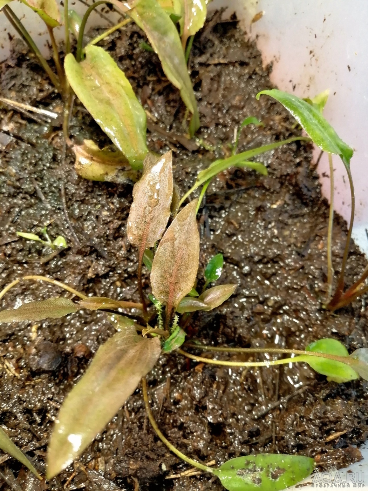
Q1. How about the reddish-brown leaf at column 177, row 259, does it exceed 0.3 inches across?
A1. Yes

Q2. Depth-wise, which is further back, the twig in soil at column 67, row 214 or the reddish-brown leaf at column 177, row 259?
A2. twig in soil

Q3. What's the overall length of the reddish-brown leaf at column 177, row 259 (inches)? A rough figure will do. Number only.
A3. 2

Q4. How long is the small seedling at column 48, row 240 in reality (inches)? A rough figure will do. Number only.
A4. 1

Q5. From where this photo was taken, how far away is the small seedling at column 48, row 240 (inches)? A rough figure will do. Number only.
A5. 9

